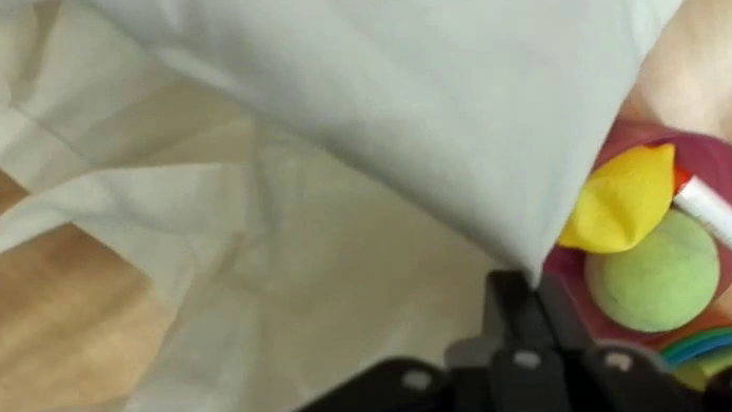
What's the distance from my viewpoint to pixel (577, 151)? 17.2 cm
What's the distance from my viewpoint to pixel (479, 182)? 16.9 cm
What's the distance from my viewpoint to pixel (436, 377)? 11.8 cm
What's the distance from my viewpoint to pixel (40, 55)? 31.4 cm
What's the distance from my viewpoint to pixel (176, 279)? 34.7 cm
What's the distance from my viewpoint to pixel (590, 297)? 33.9 cm
